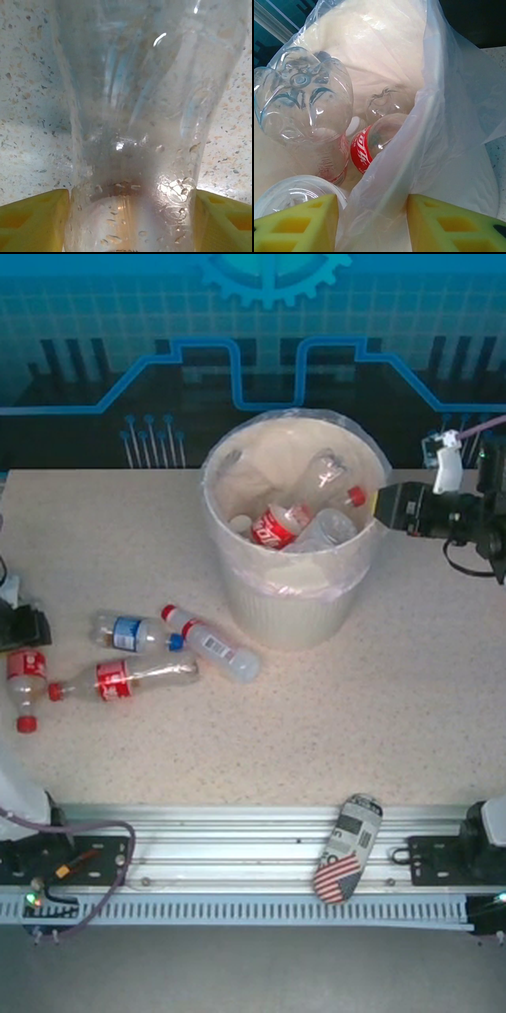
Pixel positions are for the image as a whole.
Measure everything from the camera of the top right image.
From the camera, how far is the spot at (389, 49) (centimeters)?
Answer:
24.6 centimeters or so.
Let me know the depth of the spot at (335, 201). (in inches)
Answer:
It's about 3.3 inches away.
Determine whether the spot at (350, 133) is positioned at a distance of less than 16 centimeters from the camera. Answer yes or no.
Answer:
no
